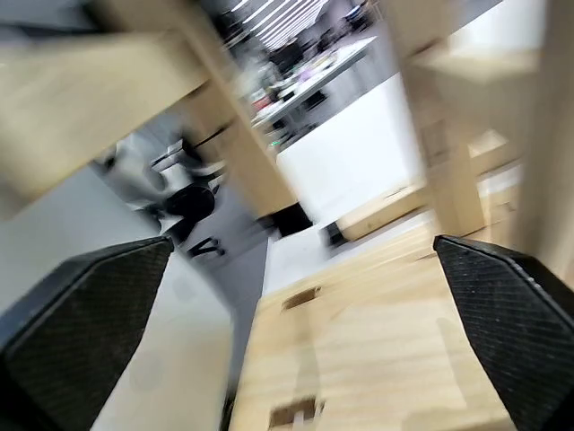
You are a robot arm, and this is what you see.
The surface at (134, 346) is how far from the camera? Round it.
3 in.
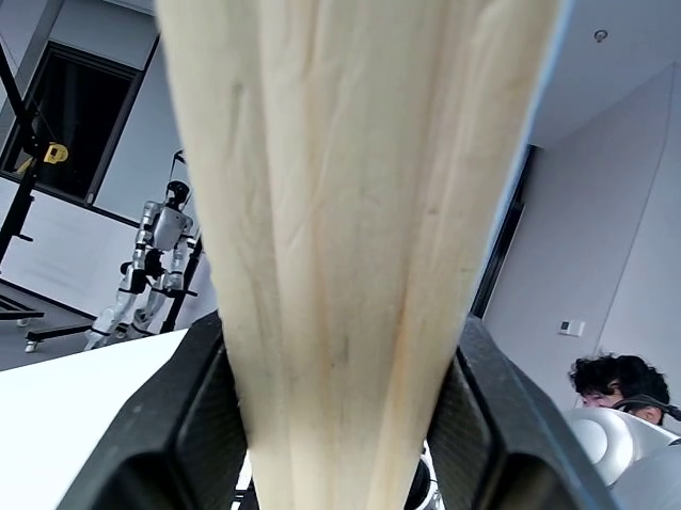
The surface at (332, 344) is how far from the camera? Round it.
2 in.
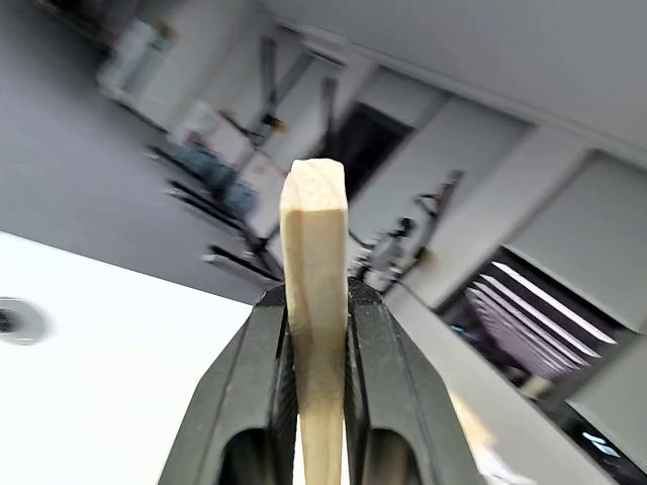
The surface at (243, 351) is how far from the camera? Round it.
3 in.
